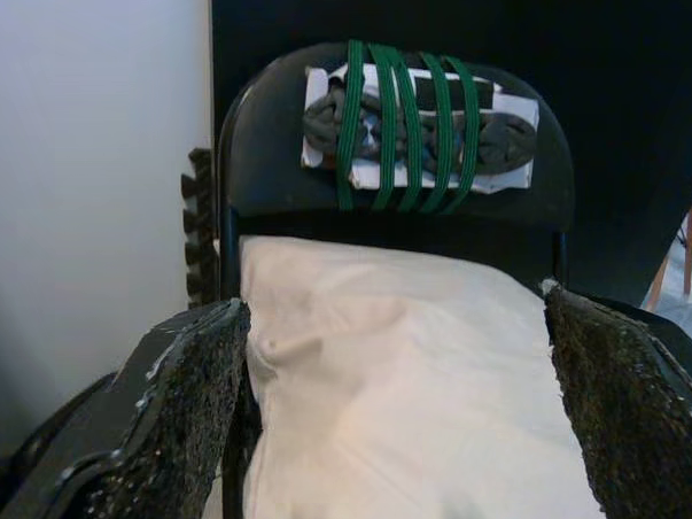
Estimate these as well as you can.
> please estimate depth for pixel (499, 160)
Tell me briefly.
20.0 inches or so.
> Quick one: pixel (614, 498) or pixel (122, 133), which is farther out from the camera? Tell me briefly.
Pixel (122, 133) is further.
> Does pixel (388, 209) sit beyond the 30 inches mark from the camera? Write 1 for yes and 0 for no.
0
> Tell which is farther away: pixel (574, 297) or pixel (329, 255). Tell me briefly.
Looks like pixel (329, 255).
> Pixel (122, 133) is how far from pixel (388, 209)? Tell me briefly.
Roughly 15.1 inches.
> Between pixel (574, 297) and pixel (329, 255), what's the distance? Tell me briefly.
They're about 14.6 inches apart.
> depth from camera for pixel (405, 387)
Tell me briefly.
11.6 inches or so.
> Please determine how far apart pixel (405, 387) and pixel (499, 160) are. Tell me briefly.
About 12.4 inches apart.
